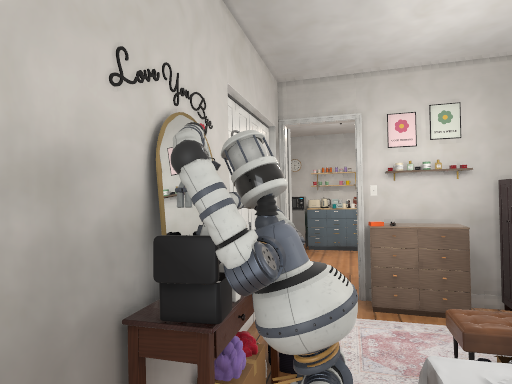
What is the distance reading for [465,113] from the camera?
11.111 ft

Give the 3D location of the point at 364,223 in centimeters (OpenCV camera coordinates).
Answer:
(120.8, 35.1, 365.7)

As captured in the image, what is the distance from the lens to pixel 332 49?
120.73 inches

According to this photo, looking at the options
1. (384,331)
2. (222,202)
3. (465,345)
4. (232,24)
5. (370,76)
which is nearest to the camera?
(222,202)

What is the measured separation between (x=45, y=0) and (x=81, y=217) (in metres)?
0.633

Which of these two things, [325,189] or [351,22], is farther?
[325,189]

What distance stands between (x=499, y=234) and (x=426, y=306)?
3.540 ft

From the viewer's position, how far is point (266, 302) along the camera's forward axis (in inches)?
32.46

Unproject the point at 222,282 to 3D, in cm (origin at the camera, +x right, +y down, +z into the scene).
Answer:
(-11.6, 31.2, 113.4)

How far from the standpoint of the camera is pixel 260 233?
0.892m

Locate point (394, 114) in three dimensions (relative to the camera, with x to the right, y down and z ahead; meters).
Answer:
(1.502, -0.840, 3.562)

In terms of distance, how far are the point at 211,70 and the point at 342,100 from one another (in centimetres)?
211.8

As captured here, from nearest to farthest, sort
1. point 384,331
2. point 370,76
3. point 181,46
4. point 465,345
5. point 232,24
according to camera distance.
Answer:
point 181,46
point 465,345
point 232,24
point 384,331
point 370,76

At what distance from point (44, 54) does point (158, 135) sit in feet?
1.903

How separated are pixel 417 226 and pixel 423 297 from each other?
670mm

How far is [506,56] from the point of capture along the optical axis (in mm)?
3288

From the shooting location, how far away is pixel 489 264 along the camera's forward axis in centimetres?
332.2

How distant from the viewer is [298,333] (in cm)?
76.2

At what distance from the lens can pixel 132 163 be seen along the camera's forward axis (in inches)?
50.57

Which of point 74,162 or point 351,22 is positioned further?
point 351,22

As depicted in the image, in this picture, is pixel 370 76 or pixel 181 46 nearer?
pixel 181 46

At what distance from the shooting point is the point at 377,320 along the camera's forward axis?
3057 mm

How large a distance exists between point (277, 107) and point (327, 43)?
3.600ft
